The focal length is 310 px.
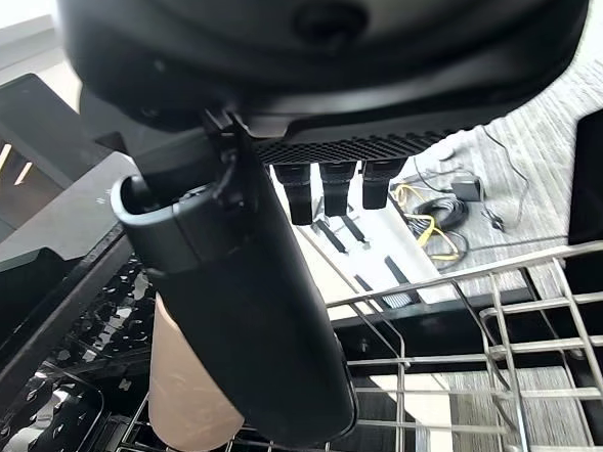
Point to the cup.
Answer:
[184, 402]

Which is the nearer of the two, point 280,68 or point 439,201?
point 280,68

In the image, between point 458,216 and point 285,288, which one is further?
point 458,216

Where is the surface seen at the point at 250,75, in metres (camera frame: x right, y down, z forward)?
(-0.008, -0.023, 0.048)

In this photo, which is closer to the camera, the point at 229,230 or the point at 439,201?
the point at 229,230

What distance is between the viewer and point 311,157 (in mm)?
87

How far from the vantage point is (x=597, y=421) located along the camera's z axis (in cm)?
11.2

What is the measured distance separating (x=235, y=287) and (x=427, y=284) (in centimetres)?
14.1

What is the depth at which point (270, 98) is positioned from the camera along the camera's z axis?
0.170ft

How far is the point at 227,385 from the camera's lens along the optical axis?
0.223 feet

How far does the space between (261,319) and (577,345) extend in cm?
13.8

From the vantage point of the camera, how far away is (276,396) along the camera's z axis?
0.070 m

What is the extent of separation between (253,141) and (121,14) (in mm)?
30

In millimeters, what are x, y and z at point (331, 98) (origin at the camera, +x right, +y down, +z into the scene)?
(5, -21, 52)

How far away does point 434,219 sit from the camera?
3.202ft

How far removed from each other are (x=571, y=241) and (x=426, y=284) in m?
0.069

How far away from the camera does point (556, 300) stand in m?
0.140

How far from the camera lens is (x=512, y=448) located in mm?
122
